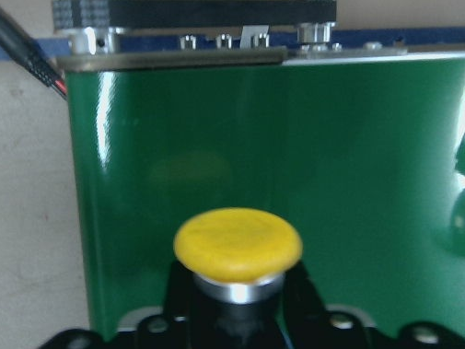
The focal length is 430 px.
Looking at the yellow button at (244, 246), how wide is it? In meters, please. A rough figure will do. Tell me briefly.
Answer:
The yellow button at (244, 246) has a width of 0.04 m.
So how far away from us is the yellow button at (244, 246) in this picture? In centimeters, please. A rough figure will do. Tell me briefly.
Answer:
Along the camera's viewing axis, the yellow button at (244, 246) is 14 cm out.
